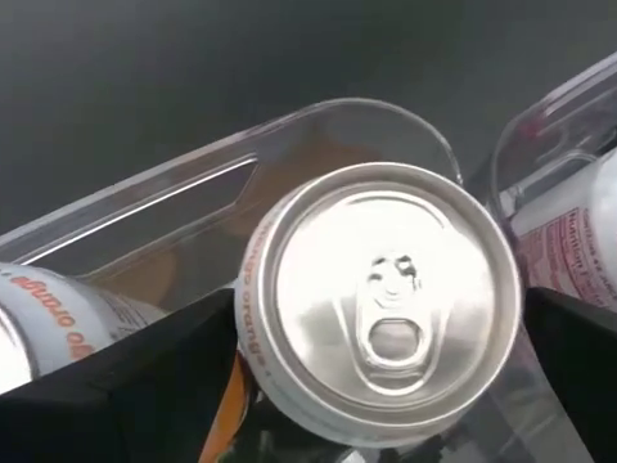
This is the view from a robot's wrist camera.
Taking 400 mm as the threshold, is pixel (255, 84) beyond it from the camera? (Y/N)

N

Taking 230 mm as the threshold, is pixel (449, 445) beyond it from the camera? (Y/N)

N

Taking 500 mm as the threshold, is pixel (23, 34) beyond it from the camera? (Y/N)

N

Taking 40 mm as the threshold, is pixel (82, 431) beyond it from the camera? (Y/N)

Y

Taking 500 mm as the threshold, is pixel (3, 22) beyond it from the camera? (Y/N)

N

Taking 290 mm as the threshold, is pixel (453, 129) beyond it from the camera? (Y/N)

N

